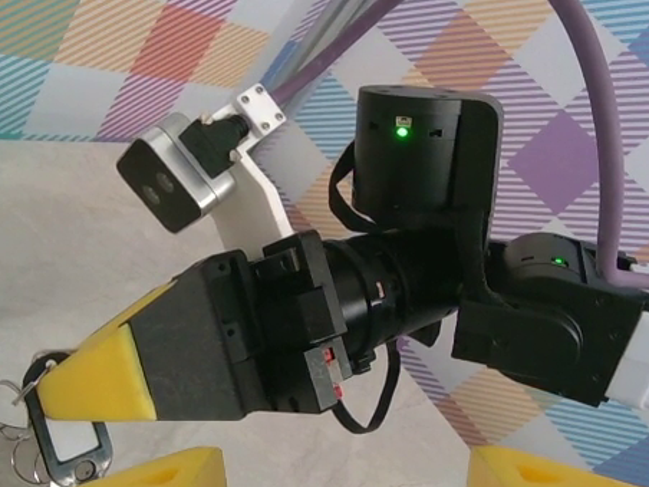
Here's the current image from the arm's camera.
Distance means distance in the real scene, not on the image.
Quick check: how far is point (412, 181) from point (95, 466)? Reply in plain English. A straight line from point (412, 181) to point (95, 466) would be 17.2 cm long.
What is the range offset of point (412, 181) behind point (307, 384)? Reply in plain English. From the camera, point (412, 181) is more distant than point (307, 384) by 5.1 cm.
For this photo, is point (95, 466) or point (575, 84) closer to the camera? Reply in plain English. In this photo, of point (95, 466) and point (575, 84), the one closer to the camera is point (95, 466).
